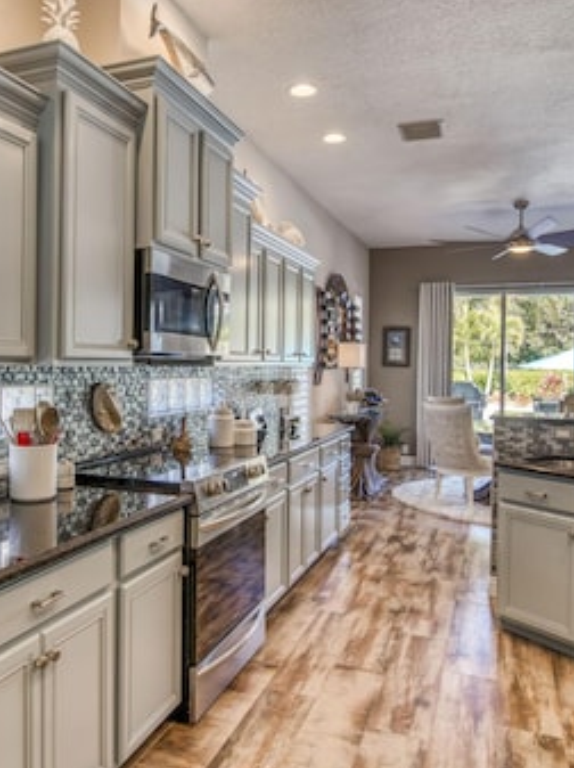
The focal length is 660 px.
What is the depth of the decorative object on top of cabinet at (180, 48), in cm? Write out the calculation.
Opposite edges: (149, 14), (211, 94)
Actual span ≈ 41.8 cm
Span in the image = √((211 − 149)² + (94 − 14)²) = 101 px
Distance = focal length × actual span / span in the image = 660 × 41.8 / 101 = 273.1 cm
